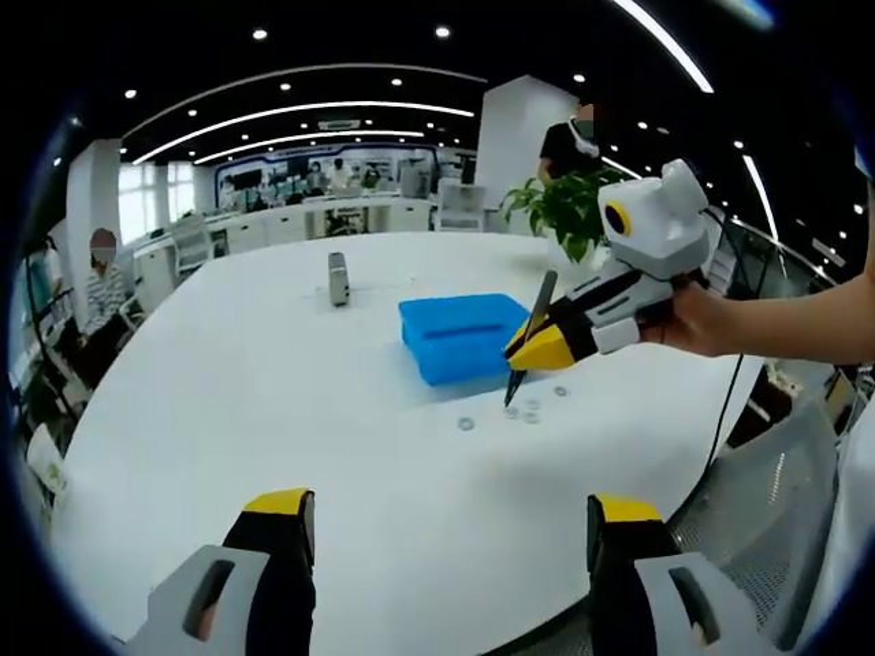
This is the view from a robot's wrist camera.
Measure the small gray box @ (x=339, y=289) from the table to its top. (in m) 0.070
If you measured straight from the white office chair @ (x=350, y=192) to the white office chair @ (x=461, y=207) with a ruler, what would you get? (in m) 2.418
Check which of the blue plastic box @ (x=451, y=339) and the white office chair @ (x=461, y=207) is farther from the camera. white office chair
